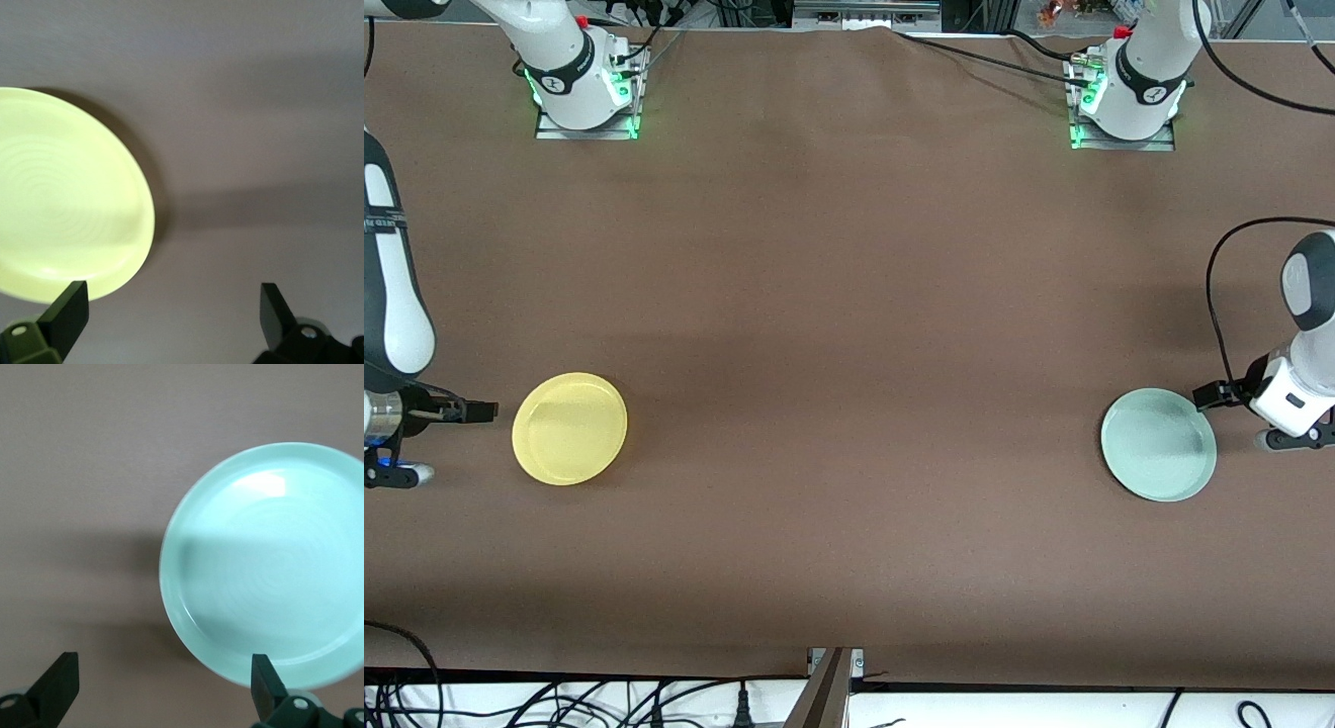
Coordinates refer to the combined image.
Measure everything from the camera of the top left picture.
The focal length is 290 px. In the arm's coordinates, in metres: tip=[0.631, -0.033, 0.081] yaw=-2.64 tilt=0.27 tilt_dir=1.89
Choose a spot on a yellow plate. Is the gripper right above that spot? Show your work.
Yellow plate: at (35, 194)
Where the gripper would land: (187, 216)
Gap right in the image ~ -0.122 m
Gap up in the image ~ 0.021 m
Image right, in the arm's axes = (cos(yaw), sin(yaw)) = (cos(-2.64), sin(-2.64)) = (-0.877, -0.481)
Image up, in the arm's axes = (-sin(yaw), cos(yaw)) = (0.481, -0.877)
Move = gap right * image right + gap up * image up = -0.122 * (-0.877, -0.481) + 0.021 * (0.481, -0.877) = (0.117, 0.040) m
Target = tip + move = (0.631, -0.033) + (0.117, 0.040) = (0.748, 0.007) m
Length of the move = sqrt(0.117**2 + 0.040**2) = 0.124 m
Lined up (within 0.02 m)? 0.124 >= 0.02, so no
